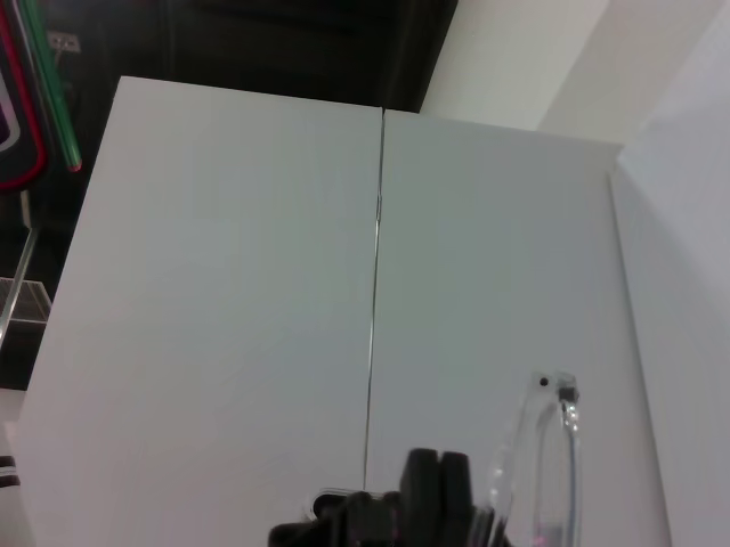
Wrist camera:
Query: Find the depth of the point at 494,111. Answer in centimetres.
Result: Around 214.0 centimetres
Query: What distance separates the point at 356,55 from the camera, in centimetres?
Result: Around 320.9 centimetres
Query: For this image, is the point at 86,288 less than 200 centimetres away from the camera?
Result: Yep
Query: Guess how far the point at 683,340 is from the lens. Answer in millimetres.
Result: Around 831 millimetres
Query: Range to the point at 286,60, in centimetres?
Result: Around 327.4 centimetres
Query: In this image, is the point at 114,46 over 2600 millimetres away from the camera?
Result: Yep
